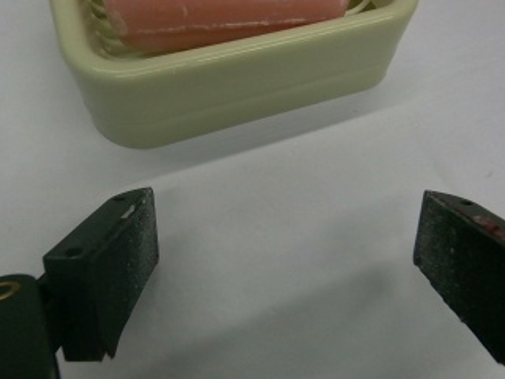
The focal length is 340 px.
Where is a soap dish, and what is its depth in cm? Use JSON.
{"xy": [160, 98], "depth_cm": 10.4}
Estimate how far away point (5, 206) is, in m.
0.109
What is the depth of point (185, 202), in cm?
11.4
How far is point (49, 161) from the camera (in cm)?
11.7
